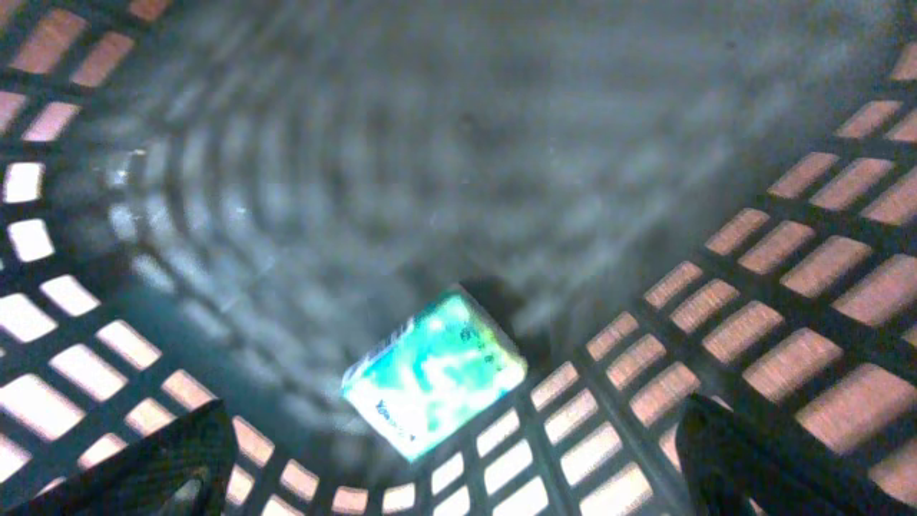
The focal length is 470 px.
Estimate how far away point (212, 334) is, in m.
0.236
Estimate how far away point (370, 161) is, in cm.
21.9
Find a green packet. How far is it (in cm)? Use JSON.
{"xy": [444, 367], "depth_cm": 21.6}
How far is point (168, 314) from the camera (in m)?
0.230
